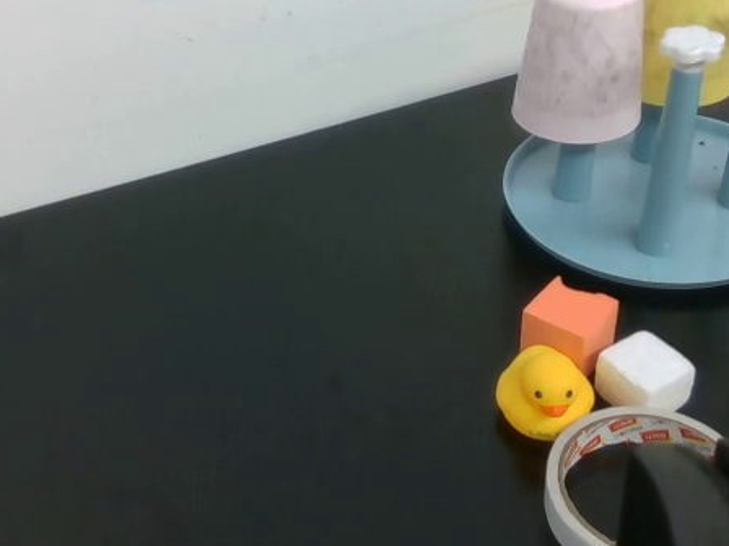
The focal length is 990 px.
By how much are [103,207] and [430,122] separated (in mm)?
253

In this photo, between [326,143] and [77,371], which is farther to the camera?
[326,143]

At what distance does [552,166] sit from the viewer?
0.698 m

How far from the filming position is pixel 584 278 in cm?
60.3

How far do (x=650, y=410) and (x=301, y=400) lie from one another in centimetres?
17.5

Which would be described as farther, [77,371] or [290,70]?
[290,70]

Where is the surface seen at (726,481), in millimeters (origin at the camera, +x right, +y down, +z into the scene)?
(36, 21, 102)

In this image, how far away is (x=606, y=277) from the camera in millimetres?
602

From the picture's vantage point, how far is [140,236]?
2.117 feet

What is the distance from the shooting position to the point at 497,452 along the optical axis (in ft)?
1.620

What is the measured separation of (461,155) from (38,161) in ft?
0.973

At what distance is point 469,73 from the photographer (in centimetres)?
81.2

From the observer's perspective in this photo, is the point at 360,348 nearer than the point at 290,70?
Yes

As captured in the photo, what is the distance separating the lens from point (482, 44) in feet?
2.625

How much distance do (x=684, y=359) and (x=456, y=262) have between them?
6.16 inches

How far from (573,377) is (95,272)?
0.302 meters

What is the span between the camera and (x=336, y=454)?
0.494 m

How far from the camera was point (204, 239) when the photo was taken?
0.640 meters

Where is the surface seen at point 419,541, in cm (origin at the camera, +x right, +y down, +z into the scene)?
(2.4, 12.2, 45.2)

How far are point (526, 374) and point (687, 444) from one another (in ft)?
0.265

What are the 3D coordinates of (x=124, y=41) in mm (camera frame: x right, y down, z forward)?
(-159, -154, 652)
